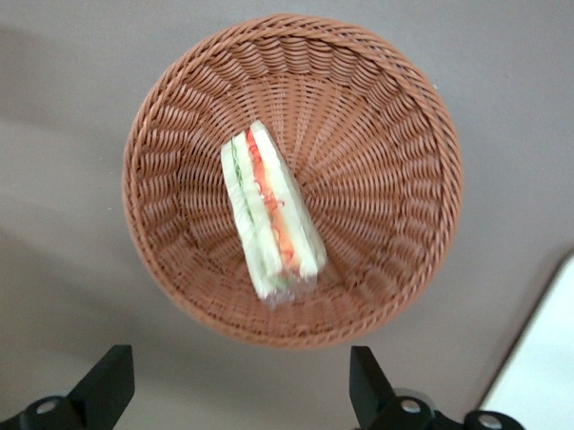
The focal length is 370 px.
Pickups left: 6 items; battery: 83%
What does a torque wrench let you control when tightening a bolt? How much torque is applied
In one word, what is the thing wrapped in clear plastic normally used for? Eating
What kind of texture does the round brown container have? It has a woven, wicker-like texture.
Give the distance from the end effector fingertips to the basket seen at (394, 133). Distance is 25.5 cm.
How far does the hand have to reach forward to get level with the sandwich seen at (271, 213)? 12.8 cm in the pointing direction.
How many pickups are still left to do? 6 items
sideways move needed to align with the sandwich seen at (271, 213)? 1.3 cm to the right.
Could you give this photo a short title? Wrapped sandwich in a round basket
